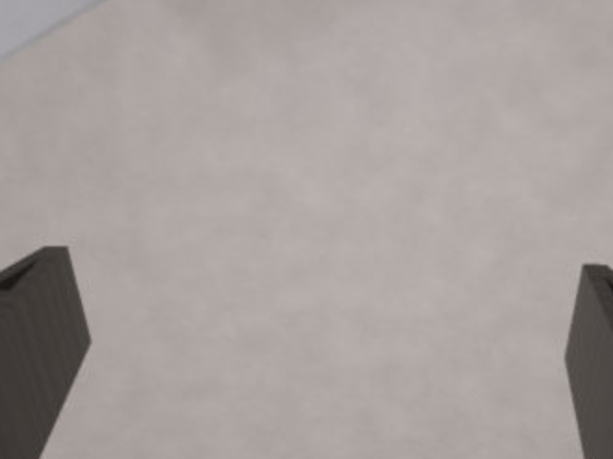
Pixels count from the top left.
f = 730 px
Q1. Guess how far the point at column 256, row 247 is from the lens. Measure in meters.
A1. Around 1.246 meters.

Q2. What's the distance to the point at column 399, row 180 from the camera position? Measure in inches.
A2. Around 46.4 inches.

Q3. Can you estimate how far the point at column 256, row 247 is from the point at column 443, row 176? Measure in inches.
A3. Around 13.1 inches.

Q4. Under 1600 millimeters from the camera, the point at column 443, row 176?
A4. Yes.

